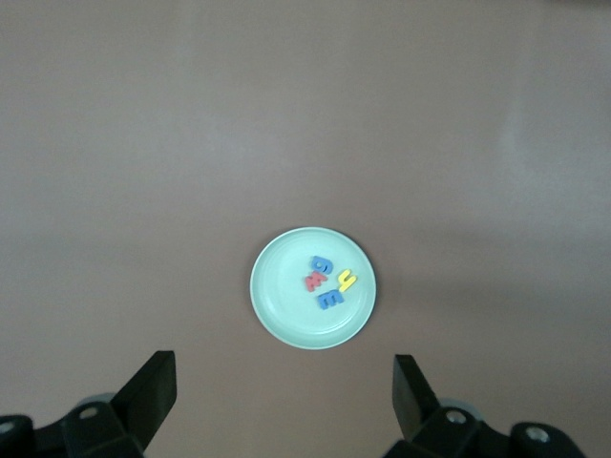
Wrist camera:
**Please give distance of pixel (122, 31) from pixel (158, 284). [cm]**
41.8

**Depth estimate for pixel (514, 185), please. [cm]**
56.9

**Say the depth of pixel (122, 31). [cm]**
59.0

**Which is closer: pixel (266, 398), pixel (442, 51)?**
pixel (442, 51)

**How far does pixel (158, 284) lie from the point of view of this shot? [cm]**
63.4

**I'd like the distance from the camera to pixel (245, 364). [cm]**
63.8

